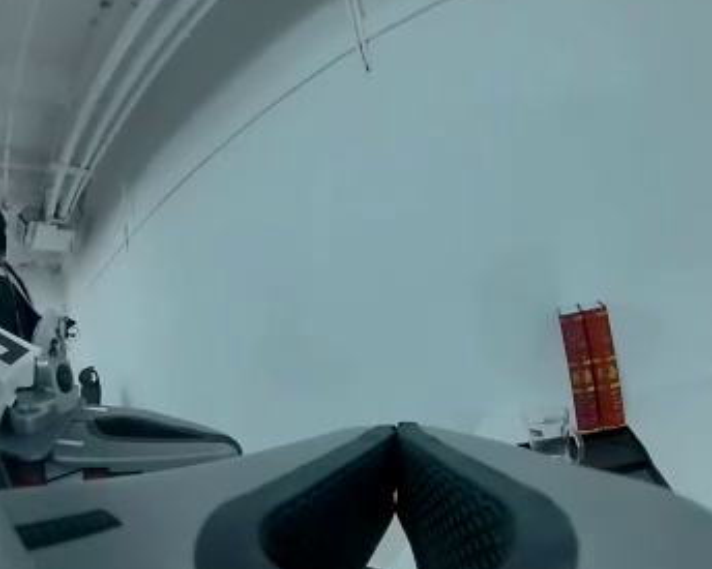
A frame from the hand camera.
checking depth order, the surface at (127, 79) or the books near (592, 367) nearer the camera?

The books near (592, 367).

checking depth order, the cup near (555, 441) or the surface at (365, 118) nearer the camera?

The cup near (555, 441).

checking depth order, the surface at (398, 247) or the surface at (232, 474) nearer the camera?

The surface at (232, 474).

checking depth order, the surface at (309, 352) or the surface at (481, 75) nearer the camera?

The surface at (481, 75).

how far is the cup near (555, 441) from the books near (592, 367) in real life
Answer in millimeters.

~175 mm.

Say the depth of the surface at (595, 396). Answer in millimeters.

~516 mm.

